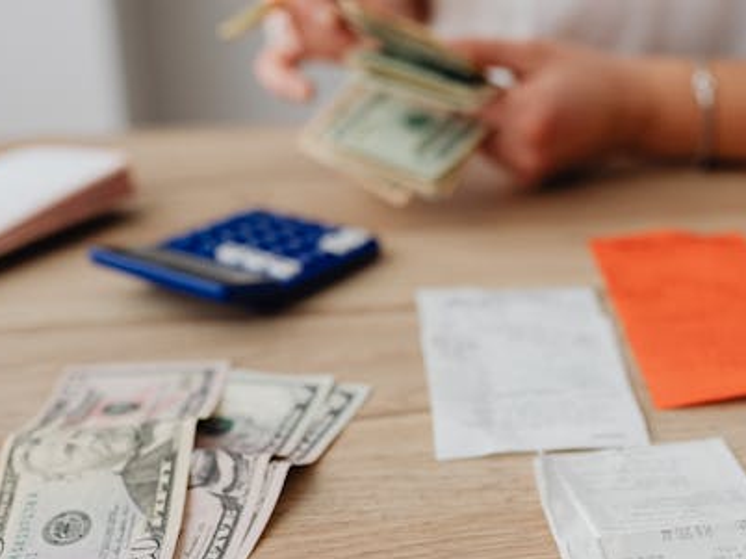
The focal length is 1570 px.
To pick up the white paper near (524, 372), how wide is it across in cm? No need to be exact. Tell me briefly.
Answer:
roughly 7 centimeters
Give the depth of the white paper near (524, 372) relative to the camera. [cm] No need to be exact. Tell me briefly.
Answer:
Estimated at 66 centimeters.
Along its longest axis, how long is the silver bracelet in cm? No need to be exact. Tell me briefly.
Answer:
6 centimeters, roughly.
